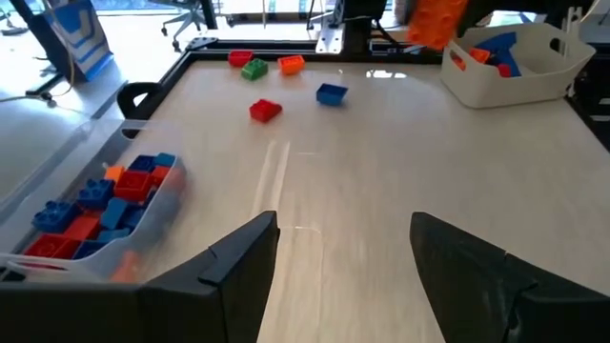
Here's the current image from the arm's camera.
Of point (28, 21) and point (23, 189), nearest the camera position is point (23, 189).
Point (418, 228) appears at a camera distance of ten centimetres.
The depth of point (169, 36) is two hundred ninety-one centimetres.
